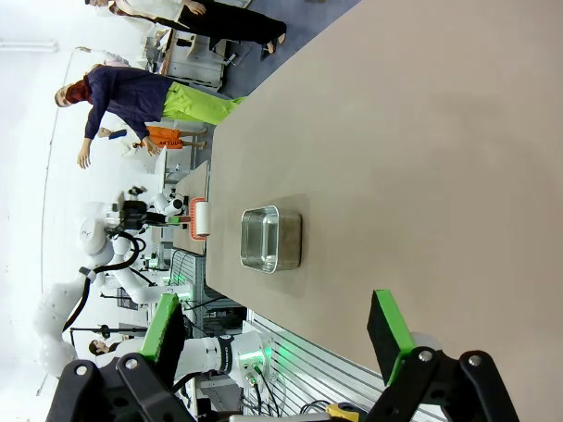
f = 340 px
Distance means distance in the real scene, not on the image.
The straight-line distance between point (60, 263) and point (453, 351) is 4.839 metres.
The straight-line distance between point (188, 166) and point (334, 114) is 3.815 metres.
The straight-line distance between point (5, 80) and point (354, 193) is 5.402 metres.
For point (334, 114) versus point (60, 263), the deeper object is point (60, 263).
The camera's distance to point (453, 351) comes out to 0.318 metres.
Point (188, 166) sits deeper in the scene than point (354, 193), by 3.633 metres.
